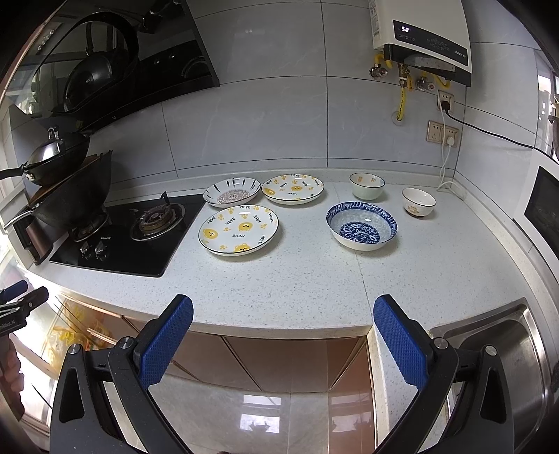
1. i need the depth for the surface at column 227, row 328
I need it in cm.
34.4 cm
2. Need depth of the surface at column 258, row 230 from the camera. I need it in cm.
53.1 cm
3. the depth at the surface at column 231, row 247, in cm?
48.4 cm
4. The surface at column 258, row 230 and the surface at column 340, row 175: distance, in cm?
39.8 cm
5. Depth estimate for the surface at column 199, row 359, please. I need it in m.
0.535 m
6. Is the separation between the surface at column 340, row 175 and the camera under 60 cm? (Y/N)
N
